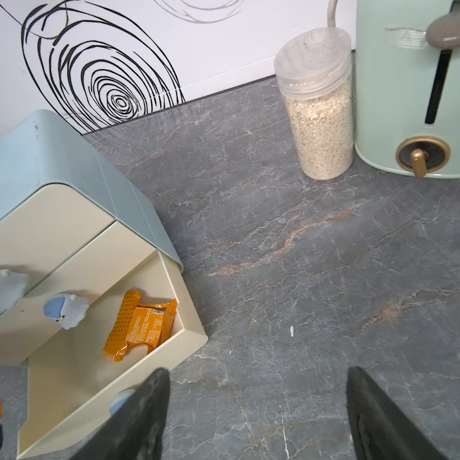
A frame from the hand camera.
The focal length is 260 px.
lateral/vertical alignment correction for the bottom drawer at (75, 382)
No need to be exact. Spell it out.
left two hundred four millimetres and down one hundred eighty-two millimetres
